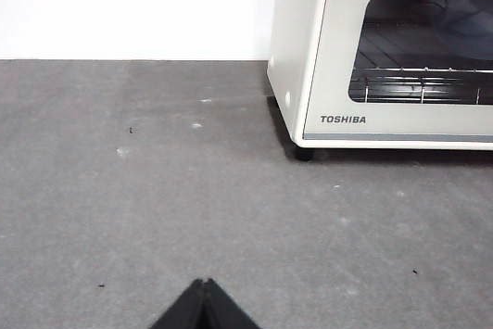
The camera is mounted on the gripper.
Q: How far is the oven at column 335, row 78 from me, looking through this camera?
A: It's about 35.9 cm away.
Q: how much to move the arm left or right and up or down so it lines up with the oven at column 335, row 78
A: Slide 11.1 cm right and 4.9 cm up.
